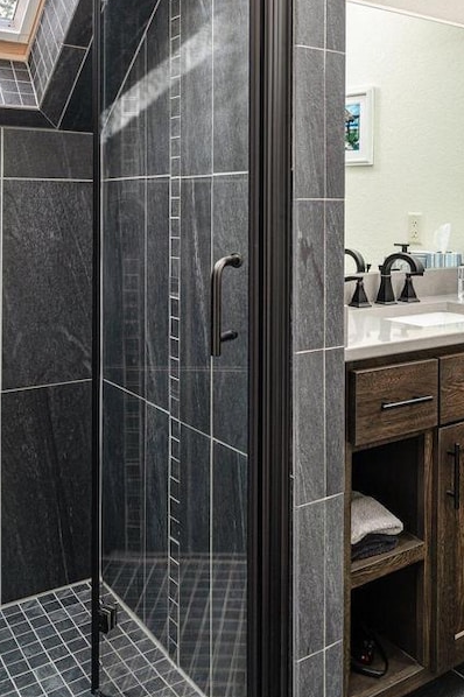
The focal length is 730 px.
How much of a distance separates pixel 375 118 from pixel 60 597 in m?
1.82

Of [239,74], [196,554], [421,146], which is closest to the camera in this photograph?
[239,74]

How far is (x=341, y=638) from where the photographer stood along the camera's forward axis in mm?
1623

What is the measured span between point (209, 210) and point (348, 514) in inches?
28.8

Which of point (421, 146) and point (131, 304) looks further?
point (421, 146)

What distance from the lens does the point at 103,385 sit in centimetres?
176

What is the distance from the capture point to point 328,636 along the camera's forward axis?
1596mm

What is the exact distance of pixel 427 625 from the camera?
6.06 ft

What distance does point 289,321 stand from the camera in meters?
1.45

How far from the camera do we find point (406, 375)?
1.69 meters

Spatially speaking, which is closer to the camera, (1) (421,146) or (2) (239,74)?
(2) (239,74)

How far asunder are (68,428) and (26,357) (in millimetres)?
270

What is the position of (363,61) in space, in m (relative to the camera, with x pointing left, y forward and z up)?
(-0.42, 2.27, 0.93)

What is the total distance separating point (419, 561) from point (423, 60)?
5.37ft

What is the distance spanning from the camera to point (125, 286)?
1702mm

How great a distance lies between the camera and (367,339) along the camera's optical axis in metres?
1.71

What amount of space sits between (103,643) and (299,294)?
102cm

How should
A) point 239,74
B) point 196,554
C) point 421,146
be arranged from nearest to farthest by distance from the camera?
point 239,74, point 196,554, point 421,146

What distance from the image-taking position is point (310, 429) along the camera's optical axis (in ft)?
4.92

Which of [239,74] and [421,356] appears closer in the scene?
[239,74]

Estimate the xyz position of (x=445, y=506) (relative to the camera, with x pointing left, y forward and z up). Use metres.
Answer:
(-0.52, 1.83, -0.38)

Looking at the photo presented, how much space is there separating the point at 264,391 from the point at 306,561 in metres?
0.36

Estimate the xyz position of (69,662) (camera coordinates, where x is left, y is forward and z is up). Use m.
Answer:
(0.43, 2.07, -0.83)
